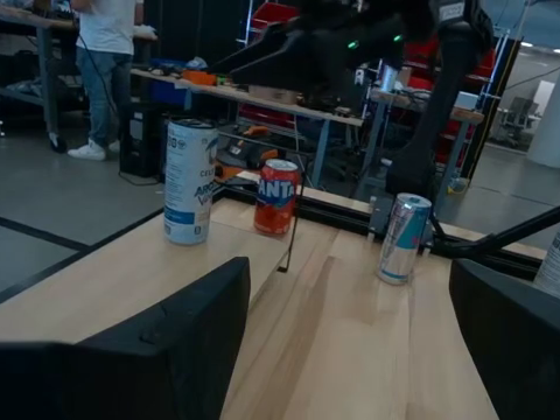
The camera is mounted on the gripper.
Q: Forward gap along the gripper's axis between gripper tips and the white can near <191, 134> in mm?
A: 343mm
Q: How far to the left or right of where the gripper is pointing is the white can near <191, 134> in mm?
A: Left 166mm
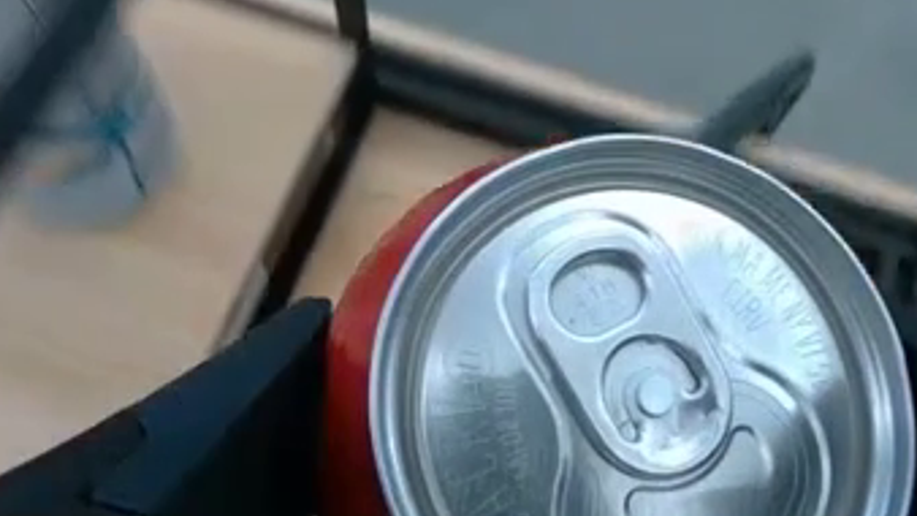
Q: How far to the left or right of where the gripper is pointing is the silver lid near <647, 422> in mm?
A: Right 1mm
